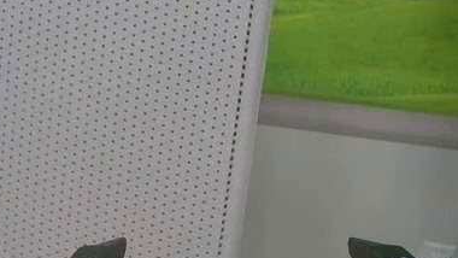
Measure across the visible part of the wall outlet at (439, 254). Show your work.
True size: about 8.0 cm
Endpoints: (422, 252), (453, 257)
Apparent size = sqrt((453 - 422)^2 + (257 - 252)^2) = 31 px
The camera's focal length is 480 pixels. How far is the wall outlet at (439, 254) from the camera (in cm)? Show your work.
Depth = focal length * true size / apparent size = 480 * 8.0 / 31 = 123.9 cm
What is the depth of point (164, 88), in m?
0.795
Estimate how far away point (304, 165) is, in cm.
129.6
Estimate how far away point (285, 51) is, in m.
1.266
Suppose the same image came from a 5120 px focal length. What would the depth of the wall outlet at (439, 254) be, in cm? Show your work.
Depth = focal length * true size / apparent size = 5120 * 8.0 / 31 = 1321.3 cm
